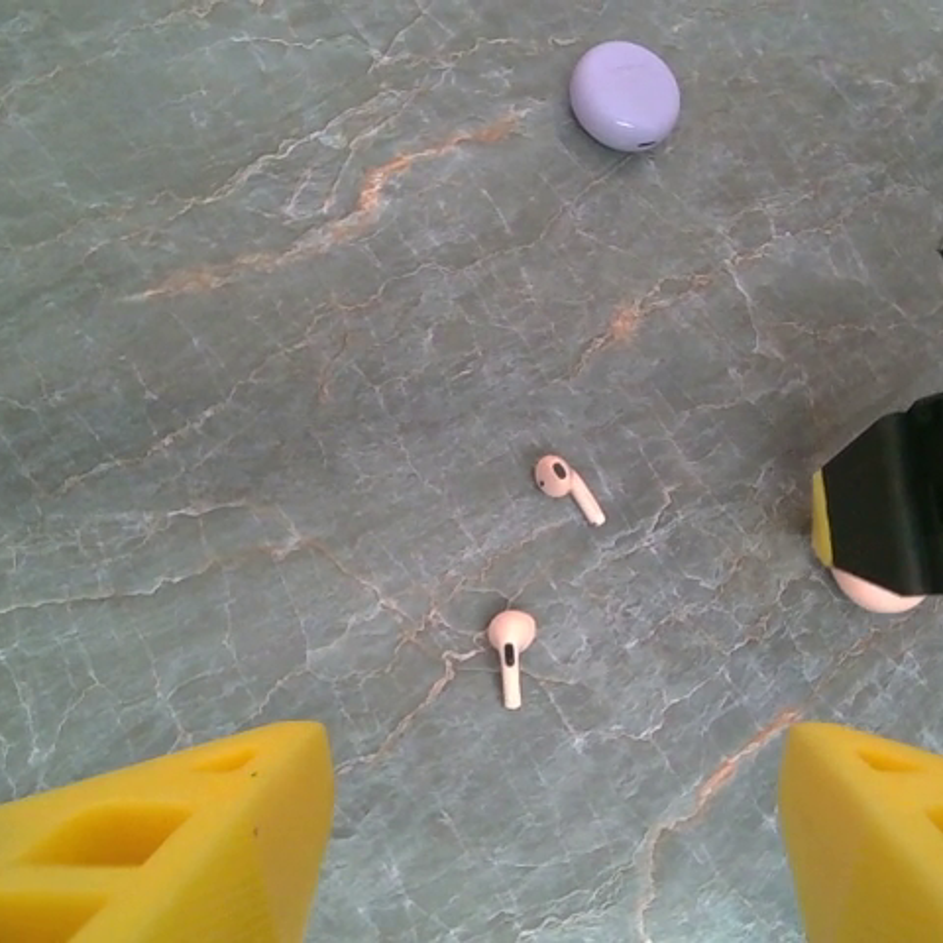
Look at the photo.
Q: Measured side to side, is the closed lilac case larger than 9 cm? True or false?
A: false
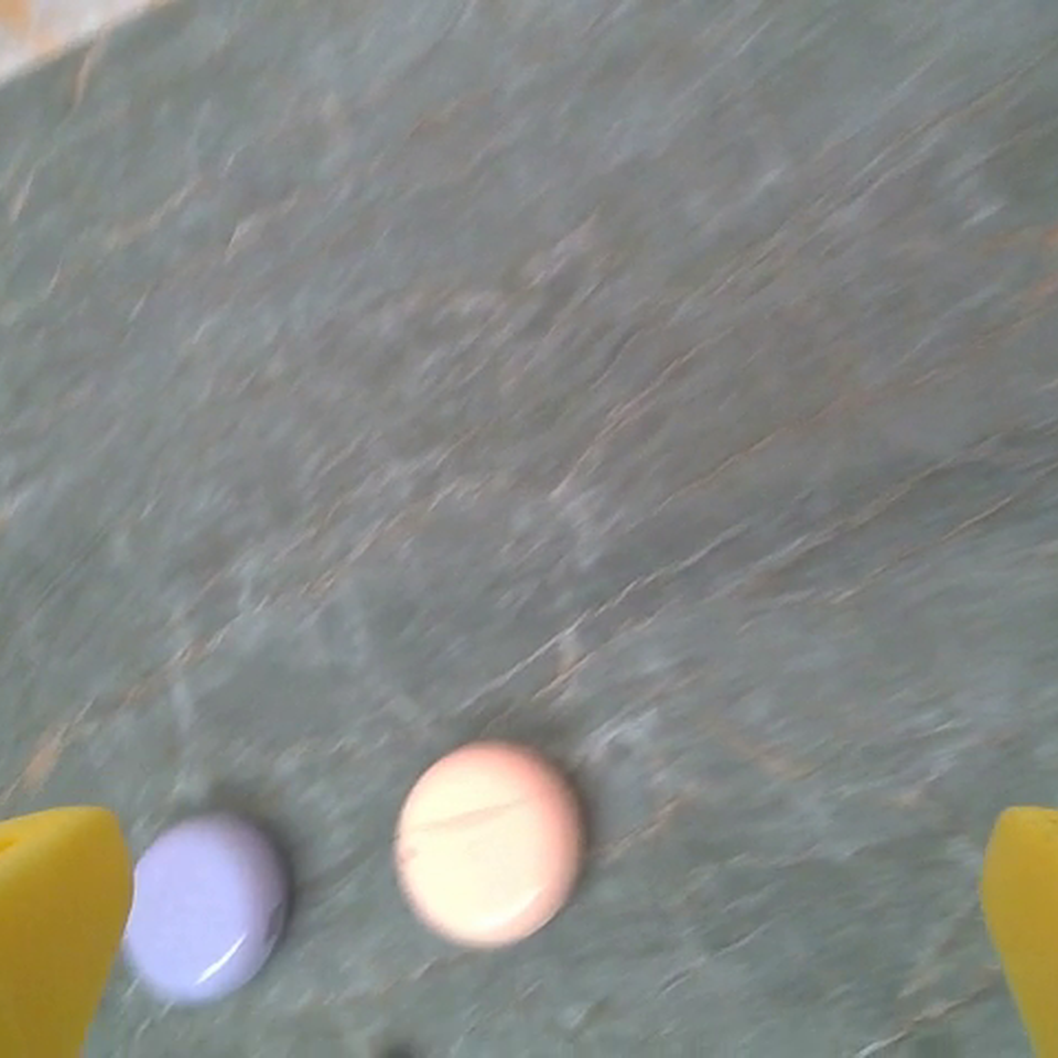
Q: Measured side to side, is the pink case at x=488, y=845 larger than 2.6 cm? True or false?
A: true
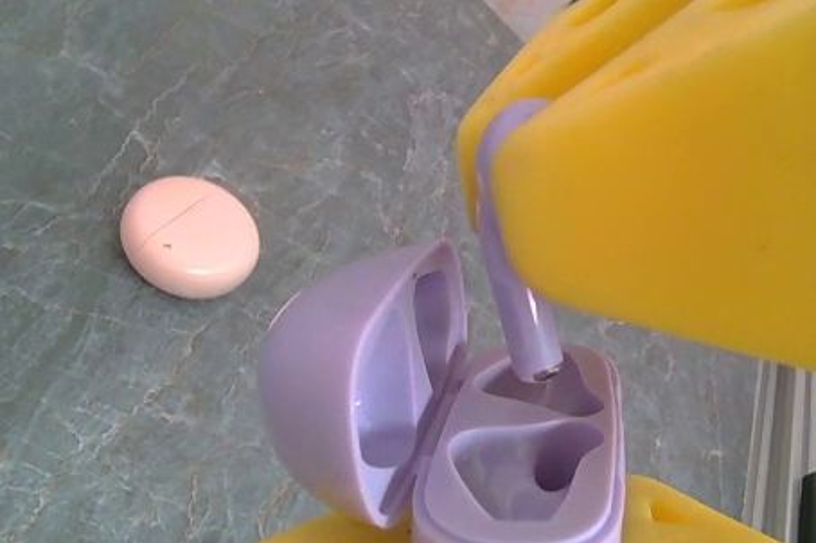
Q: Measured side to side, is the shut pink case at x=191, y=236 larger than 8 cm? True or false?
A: false
